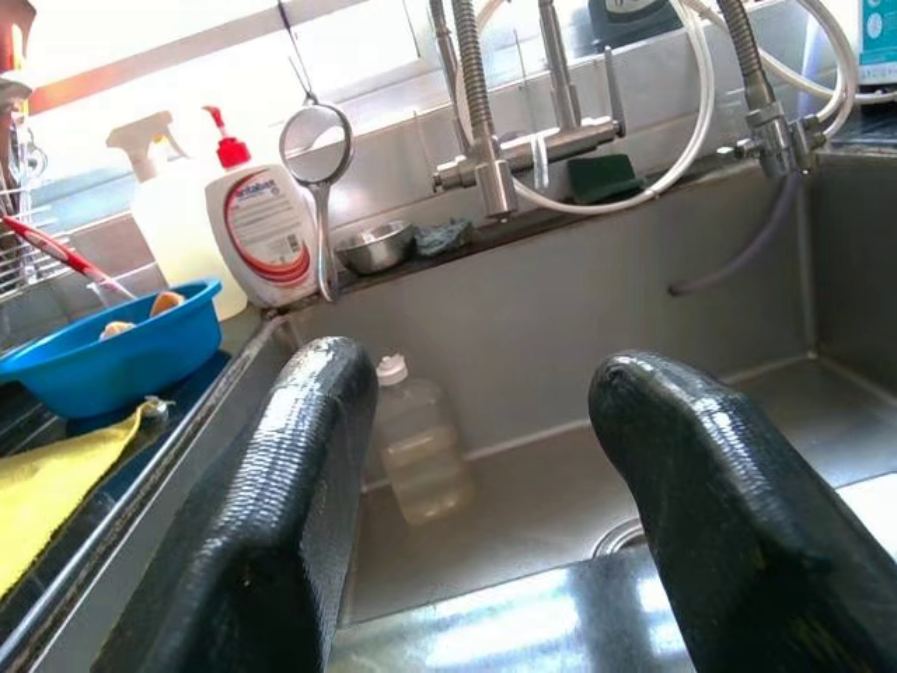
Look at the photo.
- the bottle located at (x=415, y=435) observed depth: 0.53 m
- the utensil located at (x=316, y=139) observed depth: 0.56 m
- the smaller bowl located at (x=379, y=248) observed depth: 0.54 m
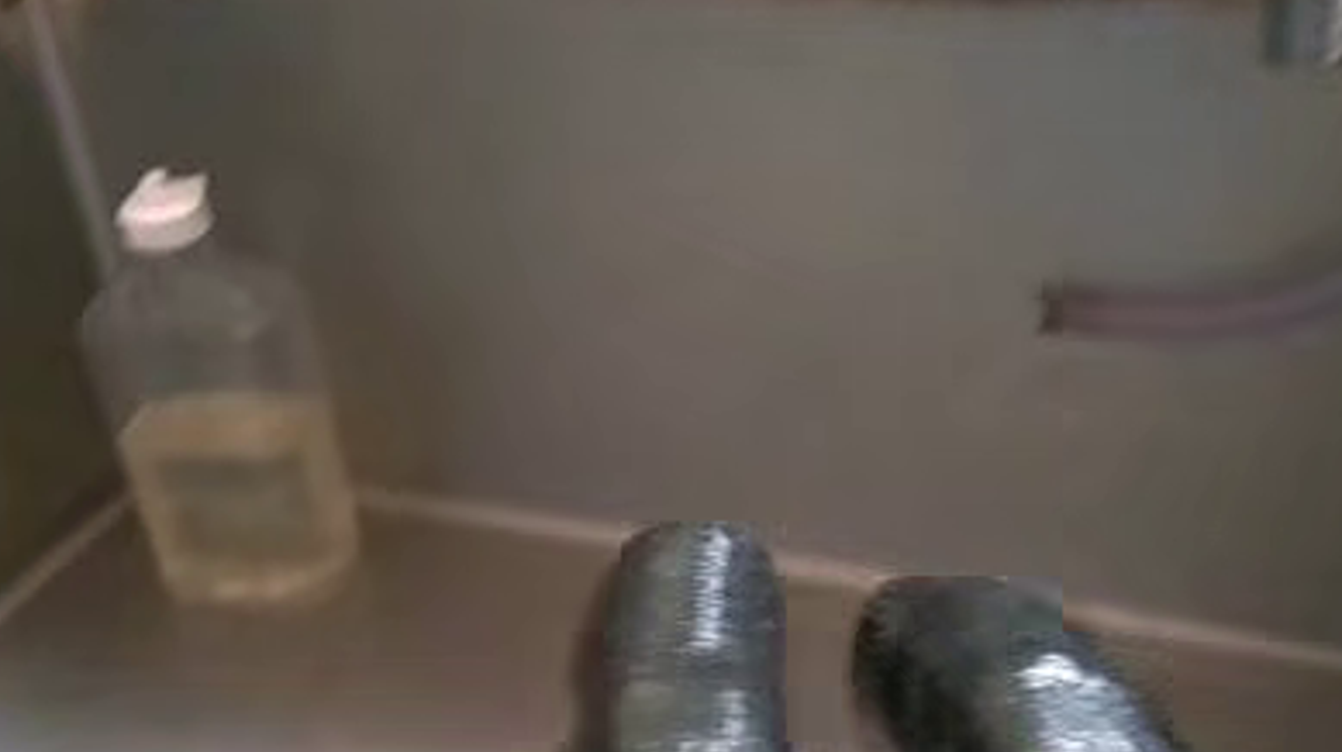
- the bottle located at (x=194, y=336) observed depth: 0.47 m
